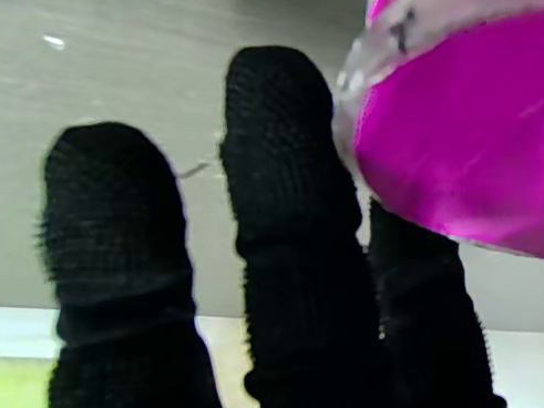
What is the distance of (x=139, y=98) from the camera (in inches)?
6.63

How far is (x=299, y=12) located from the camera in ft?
0.405

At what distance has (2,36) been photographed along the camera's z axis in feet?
0.485

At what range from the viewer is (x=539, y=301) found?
43.3 centimetres

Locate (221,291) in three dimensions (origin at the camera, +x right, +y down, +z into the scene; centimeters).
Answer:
(-3.0, 5.7, 42.5)

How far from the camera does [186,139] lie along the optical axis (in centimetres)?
19.0

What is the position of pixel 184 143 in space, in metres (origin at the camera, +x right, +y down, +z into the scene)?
(-0.024, -0.018, 0.194)

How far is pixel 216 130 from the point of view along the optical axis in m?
0.183

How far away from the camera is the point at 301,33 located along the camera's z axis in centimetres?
13.0

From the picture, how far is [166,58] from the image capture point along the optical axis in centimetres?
14.8

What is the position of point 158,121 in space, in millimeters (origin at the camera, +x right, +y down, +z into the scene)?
(-29, -23, 180)

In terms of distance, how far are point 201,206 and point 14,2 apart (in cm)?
13.0

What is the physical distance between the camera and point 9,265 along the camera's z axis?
397mm
